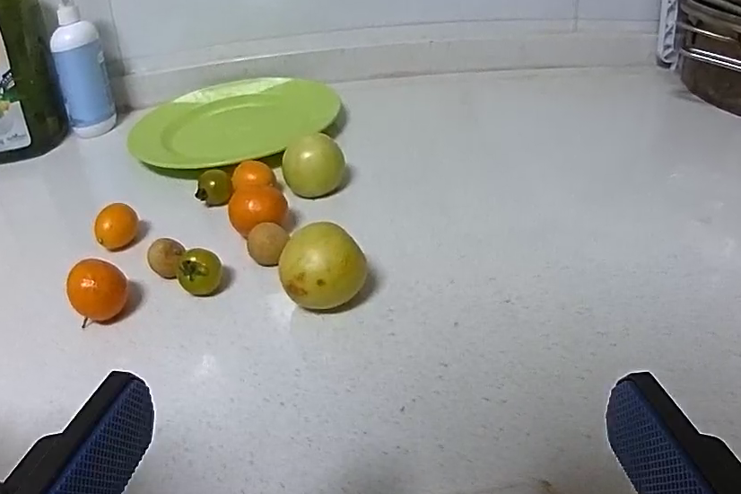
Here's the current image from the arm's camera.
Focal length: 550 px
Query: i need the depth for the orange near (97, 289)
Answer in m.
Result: 0.304
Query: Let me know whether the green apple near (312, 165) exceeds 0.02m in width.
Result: yes
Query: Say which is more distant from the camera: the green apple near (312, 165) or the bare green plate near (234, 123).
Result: bare green plate
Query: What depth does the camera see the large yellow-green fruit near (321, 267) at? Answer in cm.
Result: 30.1
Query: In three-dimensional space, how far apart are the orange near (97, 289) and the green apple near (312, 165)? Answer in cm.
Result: 18.5
